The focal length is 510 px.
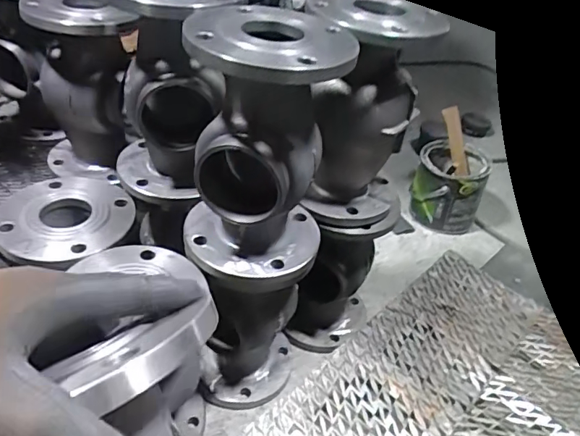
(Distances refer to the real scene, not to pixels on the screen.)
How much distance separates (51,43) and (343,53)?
1.659 ft

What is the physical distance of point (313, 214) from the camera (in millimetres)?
745

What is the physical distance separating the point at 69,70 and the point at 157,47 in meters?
0.289

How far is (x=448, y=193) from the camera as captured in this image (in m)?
1.168

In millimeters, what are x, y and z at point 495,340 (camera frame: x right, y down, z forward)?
(287, 172, 719)

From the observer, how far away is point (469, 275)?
0.817 metres

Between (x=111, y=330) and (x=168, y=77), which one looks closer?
(x=111, y=330)

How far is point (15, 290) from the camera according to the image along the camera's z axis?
0.241 meters

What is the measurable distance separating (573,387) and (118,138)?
0.767 m

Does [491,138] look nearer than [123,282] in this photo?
No

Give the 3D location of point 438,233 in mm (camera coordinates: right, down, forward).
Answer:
(363, 38, 1254)

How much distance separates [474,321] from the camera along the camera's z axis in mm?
744

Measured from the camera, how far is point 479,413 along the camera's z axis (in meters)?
0.626

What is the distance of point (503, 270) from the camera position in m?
1.140

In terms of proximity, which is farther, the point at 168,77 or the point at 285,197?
the point at 168,77

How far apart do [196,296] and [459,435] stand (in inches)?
17.14

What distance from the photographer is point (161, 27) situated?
0.612 meters

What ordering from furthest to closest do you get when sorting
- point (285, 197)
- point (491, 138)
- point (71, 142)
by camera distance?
1. point (491, 138)
2. point (71, 142)
3. point (285, 197)

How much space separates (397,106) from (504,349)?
363mm

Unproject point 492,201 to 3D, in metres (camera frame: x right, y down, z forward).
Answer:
(0.543, -0.044, 1.375)

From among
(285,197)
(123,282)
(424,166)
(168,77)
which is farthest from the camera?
(424,166)

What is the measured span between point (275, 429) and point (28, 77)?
717 millimetres

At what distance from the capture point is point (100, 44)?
77.7 centimetres
